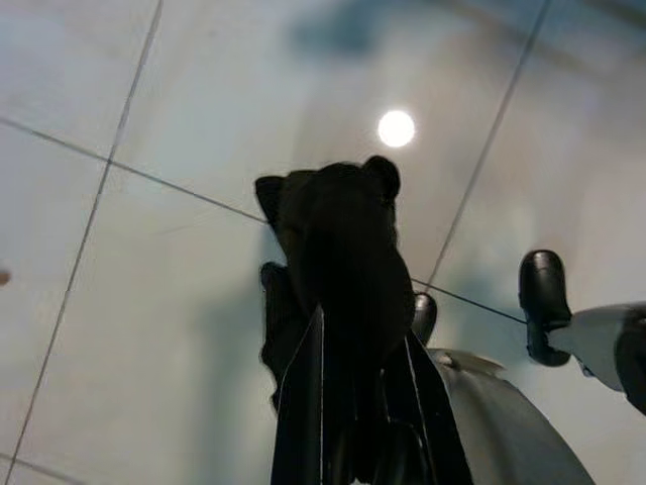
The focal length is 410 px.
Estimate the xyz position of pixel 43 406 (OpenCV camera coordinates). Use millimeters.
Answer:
(-493, 292, 713)

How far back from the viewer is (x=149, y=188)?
671mm

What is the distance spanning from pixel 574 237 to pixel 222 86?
632mm

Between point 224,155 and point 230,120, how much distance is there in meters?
0.057

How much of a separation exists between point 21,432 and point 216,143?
0.607 metres

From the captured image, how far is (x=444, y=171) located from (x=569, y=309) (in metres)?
0.289

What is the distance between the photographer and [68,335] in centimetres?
70.1

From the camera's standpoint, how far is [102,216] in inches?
26.45

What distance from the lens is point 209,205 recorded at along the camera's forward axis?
26.82 inches

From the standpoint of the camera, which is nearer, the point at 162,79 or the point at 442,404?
the point at 442,404

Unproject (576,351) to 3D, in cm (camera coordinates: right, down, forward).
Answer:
(32.4, 14.6, 53.3)

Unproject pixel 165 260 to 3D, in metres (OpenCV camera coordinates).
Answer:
(-0.269, 0.035, 0.684)

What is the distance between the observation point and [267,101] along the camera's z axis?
2.203ft

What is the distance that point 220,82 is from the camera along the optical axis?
2.194 ft

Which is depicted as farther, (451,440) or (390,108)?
(390,108)

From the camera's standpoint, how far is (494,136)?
2.210 feet

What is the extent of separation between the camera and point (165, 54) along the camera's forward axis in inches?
26.09

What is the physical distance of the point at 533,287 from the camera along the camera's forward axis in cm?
65.0

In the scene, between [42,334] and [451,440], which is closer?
[451,440]

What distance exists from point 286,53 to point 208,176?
23.6 cm

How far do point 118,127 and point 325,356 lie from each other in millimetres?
714
